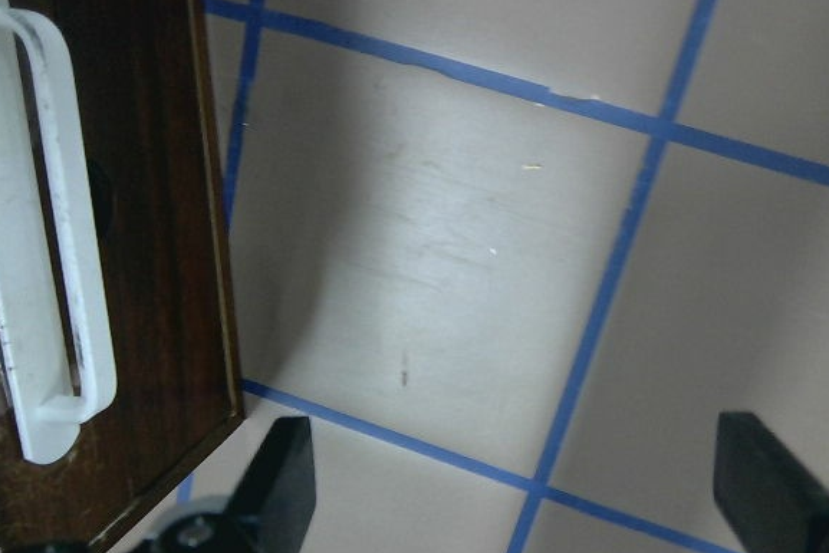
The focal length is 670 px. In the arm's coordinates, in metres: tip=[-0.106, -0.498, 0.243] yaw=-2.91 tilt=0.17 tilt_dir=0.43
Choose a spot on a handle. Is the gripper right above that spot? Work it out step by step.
Handle: pixel (52, 412)
Where the gripper would land: (559, 238)
Offset right in the image ~ -0.199 m
Offset up in the image ~ -0.045 m
Image right, in the arm's axes = (cos(yaw), sin(yaw)) = (cos(-2.91), sin(-2.91)) = (-0.973, -0.230)
Image up, in the arm's axes = (-sin(yaw), cos(yaw)) = (0.230, -0.973)
Move = offset right * image right + offset up * image up = -0.199 * (-0.973, -0.230) + (-0.045) * (0.230, -0.973) = (0.183, 0.090) m
New position = tip + move = (-0.106, -0.498) + (0.183, 0.090) = (0.077, -0.408) m
Distance to move = sqrt(0.183**2 + 0.090**2) = 0.204 m
Lined up (within 0.02 m)? 0.204 >= 0.02, so no
